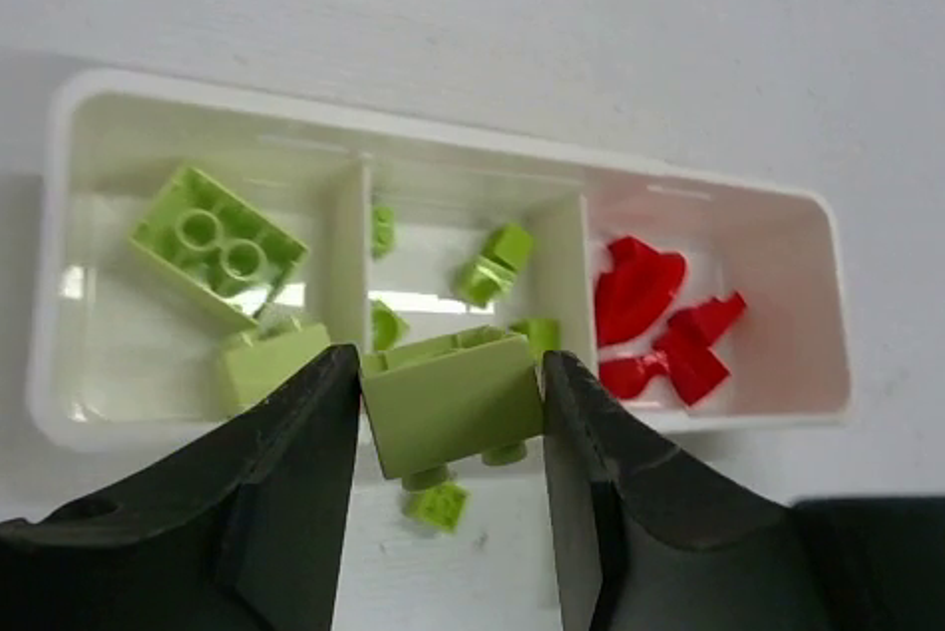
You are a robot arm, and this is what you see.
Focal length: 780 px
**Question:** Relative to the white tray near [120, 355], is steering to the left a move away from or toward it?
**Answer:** Toward.

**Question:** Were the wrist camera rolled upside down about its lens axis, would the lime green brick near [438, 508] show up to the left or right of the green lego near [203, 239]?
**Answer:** Left.

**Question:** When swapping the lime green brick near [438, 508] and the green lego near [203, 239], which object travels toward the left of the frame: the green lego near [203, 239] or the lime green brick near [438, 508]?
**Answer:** The lime green brick.

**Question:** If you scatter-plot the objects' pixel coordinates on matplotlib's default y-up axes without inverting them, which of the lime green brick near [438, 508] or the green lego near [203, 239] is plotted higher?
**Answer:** The lime green brick.

